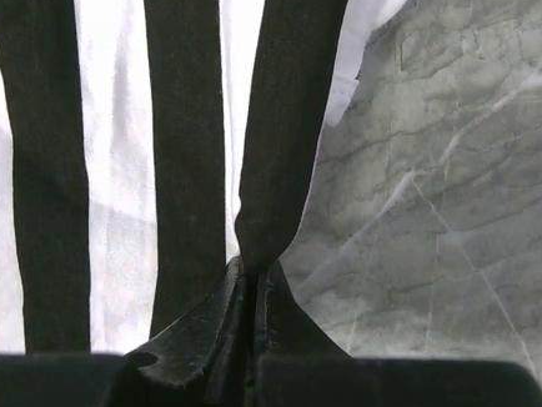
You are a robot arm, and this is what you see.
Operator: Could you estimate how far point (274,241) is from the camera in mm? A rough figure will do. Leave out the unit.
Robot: 135
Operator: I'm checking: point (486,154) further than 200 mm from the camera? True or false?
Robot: false
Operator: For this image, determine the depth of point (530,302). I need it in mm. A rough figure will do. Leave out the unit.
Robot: 134
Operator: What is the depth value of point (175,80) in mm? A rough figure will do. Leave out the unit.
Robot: 134
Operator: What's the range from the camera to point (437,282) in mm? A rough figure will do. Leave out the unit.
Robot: 139
